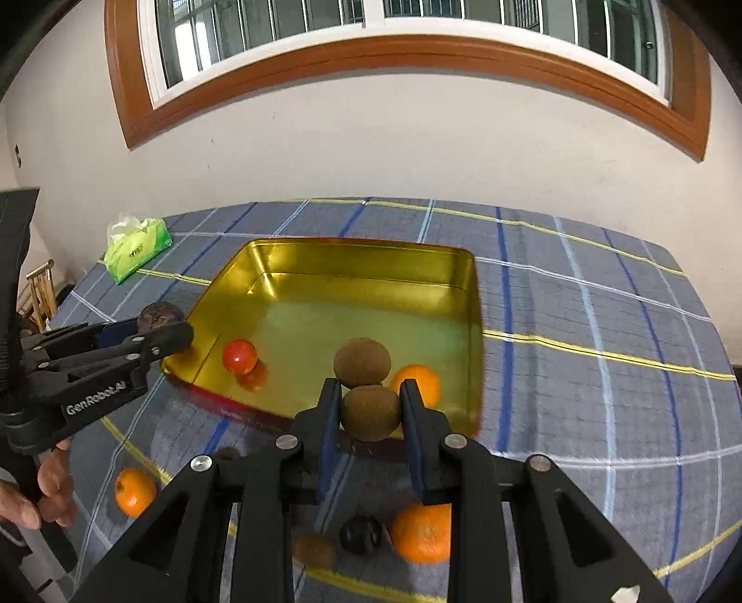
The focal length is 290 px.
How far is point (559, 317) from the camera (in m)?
0.24
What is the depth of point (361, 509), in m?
0.15
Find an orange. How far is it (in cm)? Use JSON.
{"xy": [421, 530], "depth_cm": 11.7}
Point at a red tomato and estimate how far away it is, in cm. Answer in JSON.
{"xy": [238, 355], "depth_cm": 21.3}
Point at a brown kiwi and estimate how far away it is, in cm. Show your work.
Pixel: (361, 361)
Edge pixels: (333, 366), (389, 356)
Apparent size = sqrt((389 - 333)^2 + (366 - 356)^2) = 57 px
Actual size ≈ 2.5 cm
Depth = focal length * actual size / apparent size = 290 * 2.5 / 57 = 12.7 cm
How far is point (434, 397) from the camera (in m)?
0.18
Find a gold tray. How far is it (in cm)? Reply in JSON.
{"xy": [297, 298], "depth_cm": 28.5}
